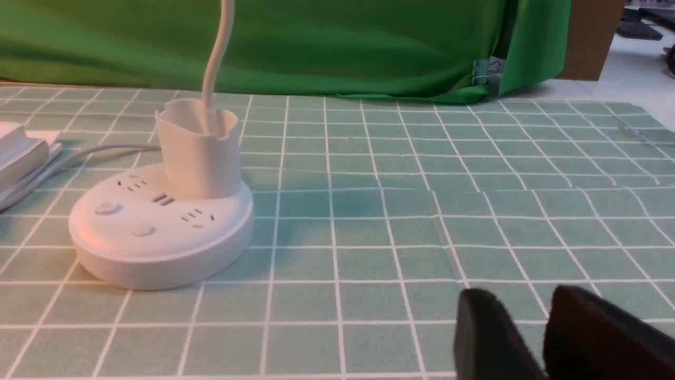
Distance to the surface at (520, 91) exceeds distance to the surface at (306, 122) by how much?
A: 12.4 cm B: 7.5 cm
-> A
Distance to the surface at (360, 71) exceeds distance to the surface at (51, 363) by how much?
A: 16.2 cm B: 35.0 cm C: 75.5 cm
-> B
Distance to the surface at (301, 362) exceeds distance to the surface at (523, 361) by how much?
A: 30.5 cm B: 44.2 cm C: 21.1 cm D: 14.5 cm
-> C
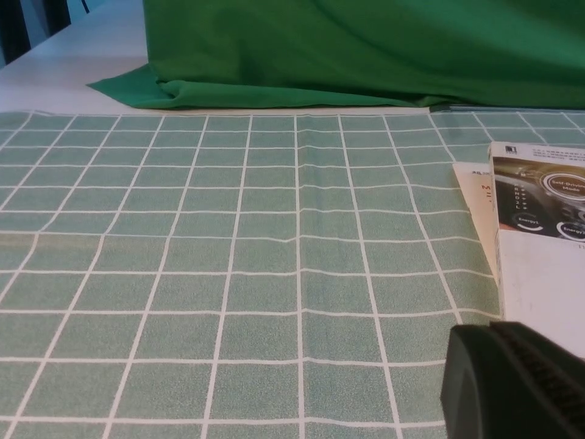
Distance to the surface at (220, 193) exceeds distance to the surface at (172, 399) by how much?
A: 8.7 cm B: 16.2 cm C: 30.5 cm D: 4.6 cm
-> B
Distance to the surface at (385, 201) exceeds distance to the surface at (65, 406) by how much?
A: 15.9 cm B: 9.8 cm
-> A
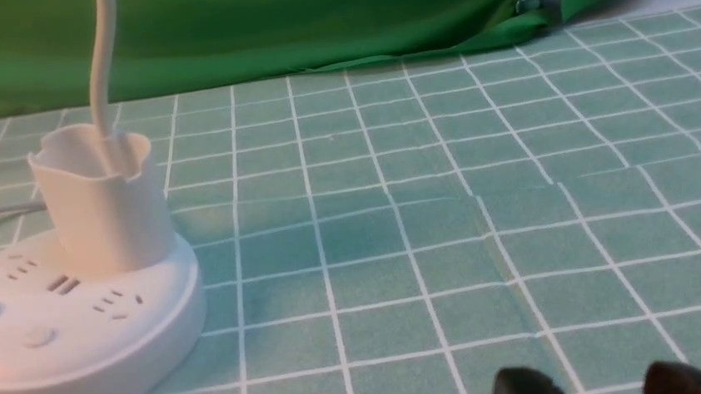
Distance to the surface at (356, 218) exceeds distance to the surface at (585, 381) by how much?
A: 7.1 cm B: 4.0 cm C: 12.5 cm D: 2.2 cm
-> C
